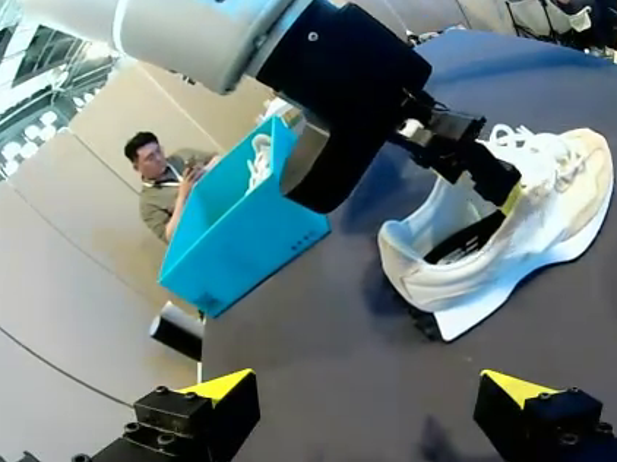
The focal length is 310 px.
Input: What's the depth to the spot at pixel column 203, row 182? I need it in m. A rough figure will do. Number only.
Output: 0.80
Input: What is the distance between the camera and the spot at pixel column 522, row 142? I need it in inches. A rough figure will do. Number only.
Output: 9
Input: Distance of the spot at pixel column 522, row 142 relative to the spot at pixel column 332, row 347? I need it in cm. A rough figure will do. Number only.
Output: 31
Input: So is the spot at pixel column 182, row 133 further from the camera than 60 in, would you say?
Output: Yes.
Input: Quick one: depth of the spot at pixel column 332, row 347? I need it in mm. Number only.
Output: 353
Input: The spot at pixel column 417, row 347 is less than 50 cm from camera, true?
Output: Yes.
